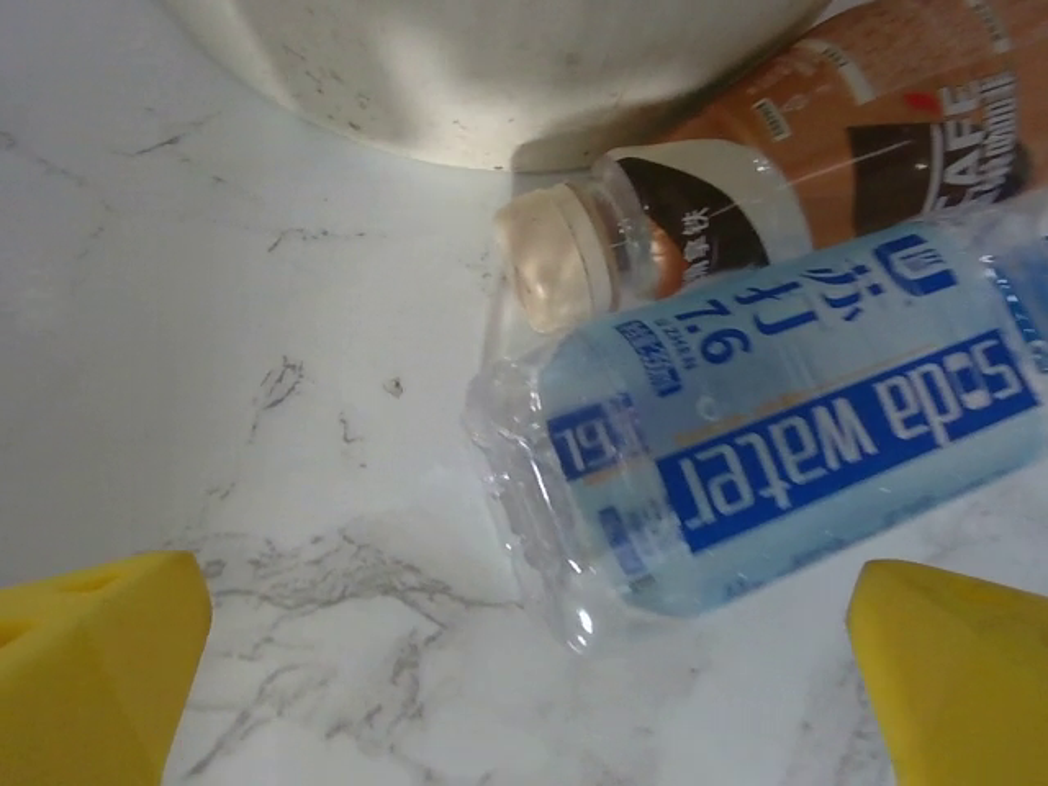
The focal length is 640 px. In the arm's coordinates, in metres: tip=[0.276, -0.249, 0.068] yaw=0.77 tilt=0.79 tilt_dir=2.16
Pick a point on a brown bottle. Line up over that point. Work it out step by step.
Brown bottle: at (885, 133)
Spot straight below the gripper: (484, 579)
Offset right in the picture ≈ 0.076 m
Offset up in the picture ≈ 0.091 m
Picture right, in the arm's axes = (cos(yaw), sin(yaw)) = (cos(0.77), sin(0.77)) = (0.718, 0.696)
Picture up, in the arm's axes = (-sin(yaw), cos(yaw)) = (-0.696, 0.718)
Move = offset right × picture right + offset up × picture up = 0.076 × (0.718, 0.696) + 0.091 × (-0.696, 0.718) = (-0.009, 0.118) m
New position = tip + move = (0.276, -0.249) + (-0.009, 0.118) = (0.267, -0.131) m
Length of the move = √((-0.009)² + 0.118²) = 0.118 m
Lined up before the move (within 0.02 m)? 0.118 ≥ 0.02, so no
